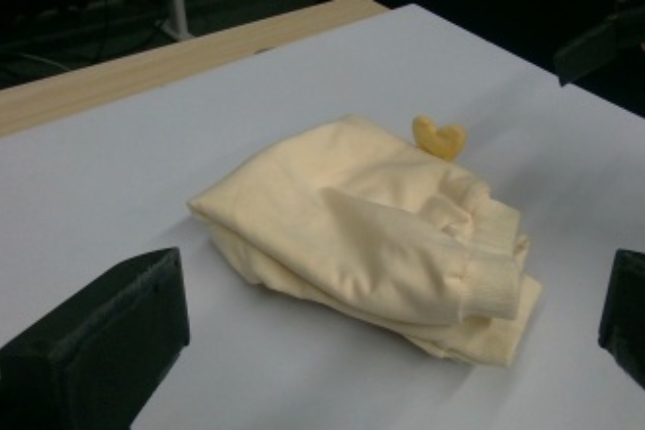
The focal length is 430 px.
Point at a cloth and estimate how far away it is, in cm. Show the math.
Pixel: (350, 221)
Edges: (234, 171), (537, 291)
Size in the image = sqrt((537 - 234)^2 + (291 - 171)^2) = 326 px
Actual size: about 20.9 cm
Depth = focal length * actual size / size in the image = 430 * 20.9 / 326 = 27.6 cm
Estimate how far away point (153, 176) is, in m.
0.315
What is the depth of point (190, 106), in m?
0.374
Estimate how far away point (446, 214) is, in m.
0.271
